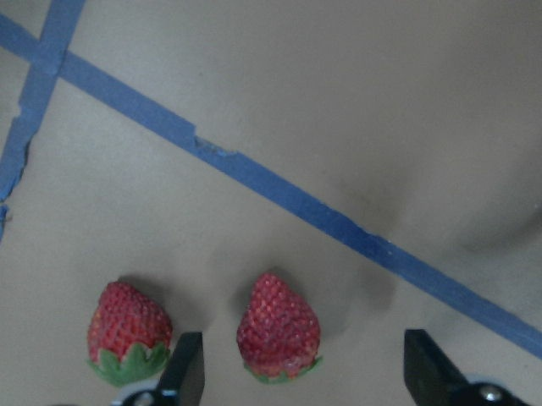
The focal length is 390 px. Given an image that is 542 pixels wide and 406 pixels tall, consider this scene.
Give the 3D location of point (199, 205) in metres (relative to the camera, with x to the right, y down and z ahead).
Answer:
(-0.027, 0.000, 0.146)

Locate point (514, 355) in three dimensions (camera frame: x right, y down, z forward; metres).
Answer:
(0.097, 0.061, 0.157)

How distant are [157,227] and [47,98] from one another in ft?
0.194

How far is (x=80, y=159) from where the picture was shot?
0.472 feet

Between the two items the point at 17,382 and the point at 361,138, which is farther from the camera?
the point at 17,382

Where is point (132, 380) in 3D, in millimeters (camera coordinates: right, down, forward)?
(-50, 63, 142)

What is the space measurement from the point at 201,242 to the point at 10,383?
13.1 centimetres

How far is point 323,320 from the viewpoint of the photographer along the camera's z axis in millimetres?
160

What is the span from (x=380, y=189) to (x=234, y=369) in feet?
0.336

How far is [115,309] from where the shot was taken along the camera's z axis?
0.146 m

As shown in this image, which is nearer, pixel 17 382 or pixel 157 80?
pixel 157 80

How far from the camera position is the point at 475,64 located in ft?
0.394

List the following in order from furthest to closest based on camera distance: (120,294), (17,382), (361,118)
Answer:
1. (17,382)
2. (120,294)
3. (361,118)

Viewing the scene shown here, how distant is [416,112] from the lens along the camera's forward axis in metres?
0.127

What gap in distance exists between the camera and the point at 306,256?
0.491 ft

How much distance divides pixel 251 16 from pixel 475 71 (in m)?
0.071

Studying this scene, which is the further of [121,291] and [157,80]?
[121,291]

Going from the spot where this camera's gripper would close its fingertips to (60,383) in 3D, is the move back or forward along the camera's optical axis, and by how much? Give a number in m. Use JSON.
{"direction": "forward", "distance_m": 0.027}

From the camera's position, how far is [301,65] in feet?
0.410

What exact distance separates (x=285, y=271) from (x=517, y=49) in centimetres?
10.6

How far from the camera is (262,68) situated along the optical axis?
0.415ft

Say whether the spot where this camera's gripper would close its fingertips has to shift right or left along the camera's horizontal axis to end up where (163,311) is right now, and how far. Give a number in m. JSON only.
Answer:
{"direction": "left", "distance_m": 0.056}

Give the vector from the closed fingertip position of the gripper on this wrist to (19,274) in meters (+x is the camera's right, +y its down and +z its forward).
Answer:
(-0.119, -0.028, 0.005)

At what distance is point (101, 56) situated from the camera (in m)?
0.130

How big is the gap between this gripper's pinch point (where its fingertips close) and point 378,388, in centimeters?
4.1

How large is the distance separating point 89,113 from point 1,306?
102 millimetres

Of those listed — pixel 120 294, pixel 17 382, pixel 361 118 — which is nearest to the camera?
pixel 361 118
